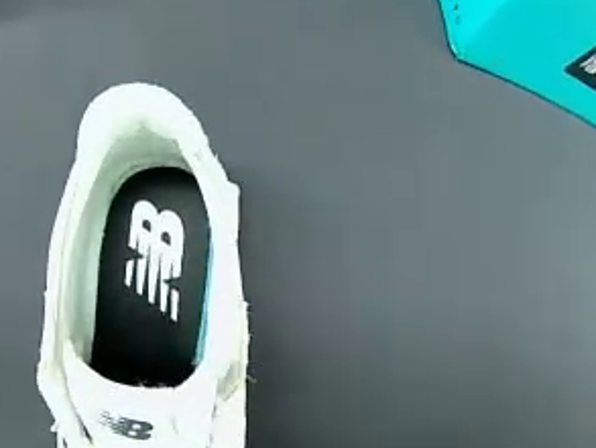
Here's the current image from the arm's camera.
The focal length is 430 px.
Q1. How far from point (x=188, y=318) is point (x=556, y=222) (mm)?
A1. The distance is about 317 millimetres.

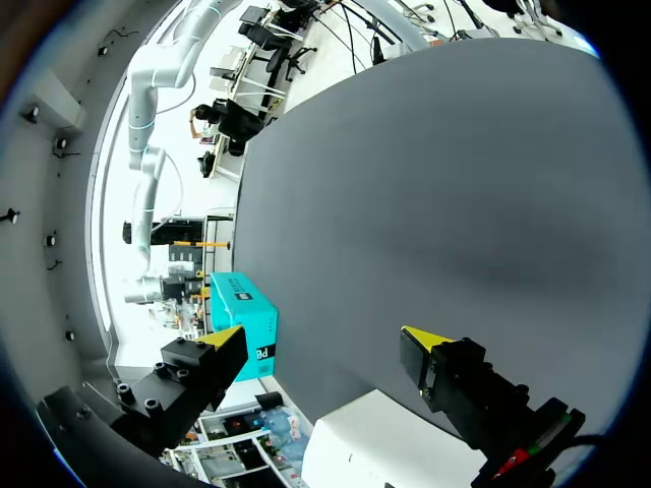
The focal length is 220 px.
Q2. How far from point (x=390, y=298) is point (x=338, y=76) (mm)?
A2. The distance is about 2205 millimetres.

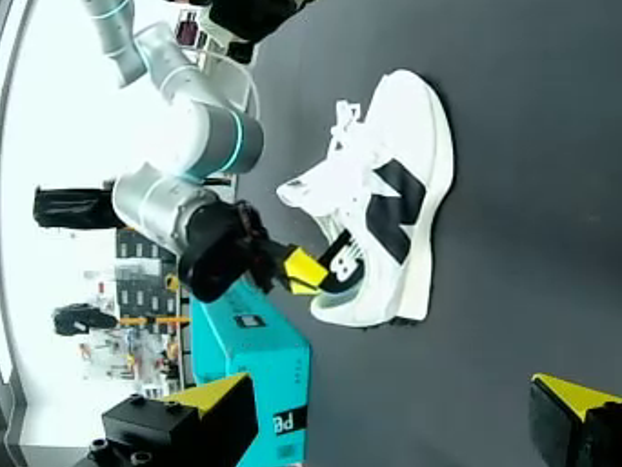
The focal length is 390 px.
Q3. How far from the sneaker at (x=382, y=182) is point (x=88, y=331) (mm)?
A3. The distance is about 2845 millimetres.

